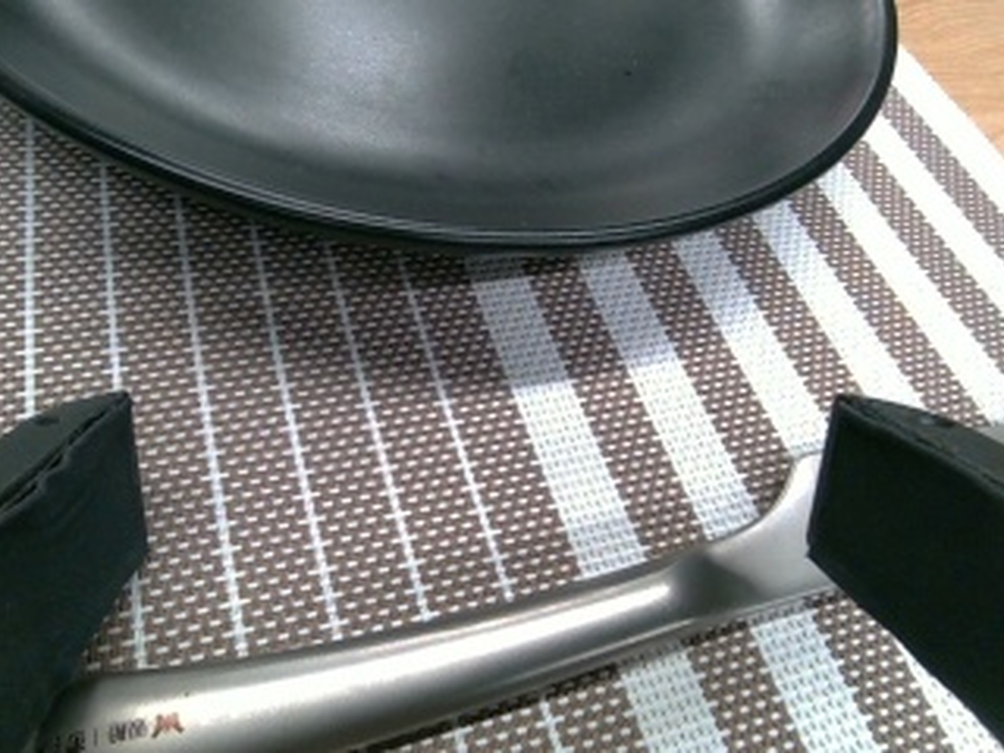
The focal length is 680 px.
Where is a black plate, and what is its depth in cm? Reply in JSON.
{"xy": [453, 123], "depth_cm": 13.8}
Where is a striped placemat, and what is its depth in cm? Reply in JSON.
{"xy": [443, 431], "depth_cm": 11.2}
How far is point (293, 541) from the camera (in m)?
0.10
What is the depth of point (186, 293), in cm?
11.8
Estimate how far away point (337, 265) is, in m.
0.12
